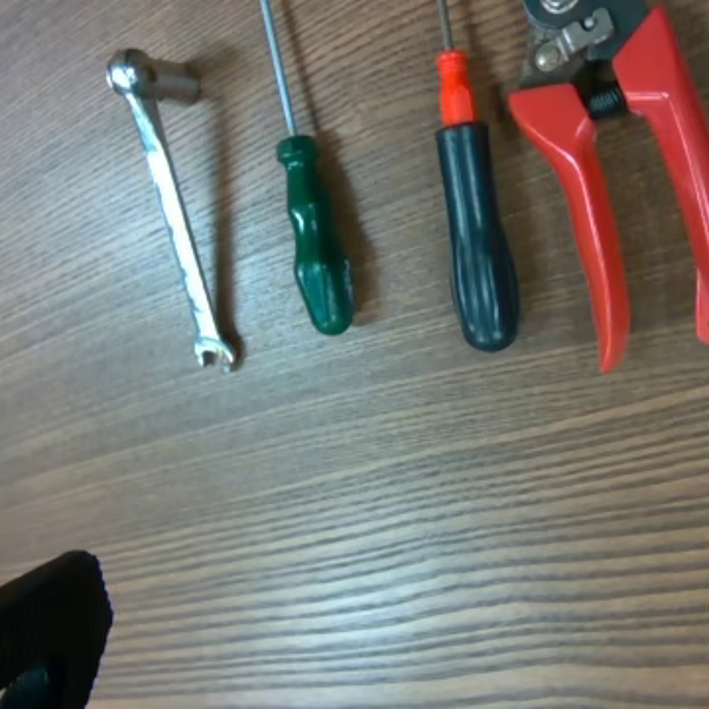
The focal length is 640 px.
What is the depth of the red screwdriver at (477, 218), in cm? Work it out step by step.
True size ≈ 9.8 cm
Edges: (459, 52), (492, 351)
Size in pixels = √((492 − 459)² + (351 − 52)²) = 301 px
Distance from the camera = focal length × true size ÷ size in pixels = 640 × 9.8 ÷ 301 = 20.8 cm
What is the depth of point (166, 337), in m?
0.288
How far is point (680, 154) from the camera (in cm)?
18.3
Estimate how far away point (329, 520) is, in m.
0.281
